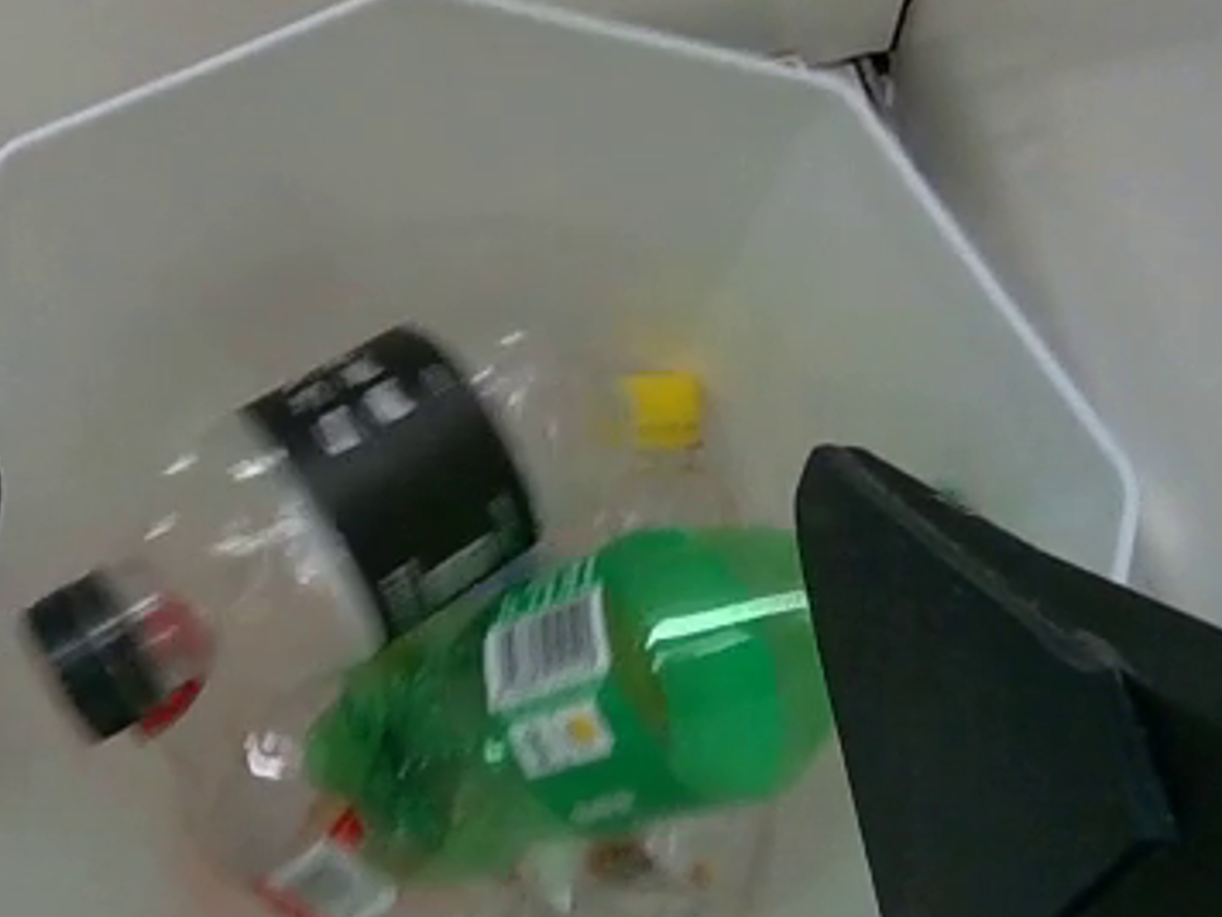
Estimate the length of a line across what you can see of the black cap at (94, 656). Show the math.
True span ~ 2.1 cm
Opposite edges: (59, 678), (136, 632)
Span in the image = sqrt((136 - 59)**2 + (678 - 632)**2) = 90 px
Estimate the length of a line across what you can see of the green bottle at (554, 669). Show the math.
True span ~ 5.5 cm
Opposite edges: (529, 577), (601, 835)
Span in the image = sqrt((601 - 529)**2 + (835 - 577)**2) = 268 px
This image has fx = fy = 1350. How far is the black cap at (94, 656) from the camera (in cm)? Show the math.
Depth = focal length * true span / span in the image = 1350 * 2.1 / 90 = 31.5 cm
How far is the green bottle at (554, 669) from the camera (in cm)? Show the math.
Depth = focal length * true span / span in the image = 1350 * 5.5 / 268 = 27.7 cm
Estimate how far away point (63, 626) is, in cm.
30.4
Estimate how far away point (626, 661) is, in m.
0.262
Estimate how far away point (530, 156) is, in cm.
30.0
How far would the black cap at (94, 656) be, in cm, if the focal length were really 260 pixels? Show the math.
Depth = focal length * true span / span in the image = 260 * 2.1 / 90 = 6.1 cm
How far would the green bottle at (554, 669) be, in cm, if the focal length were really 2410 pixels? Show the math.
Depth = focal length * true span / span in the image = 2410 * 5.5 / 268 = 49.5 cm
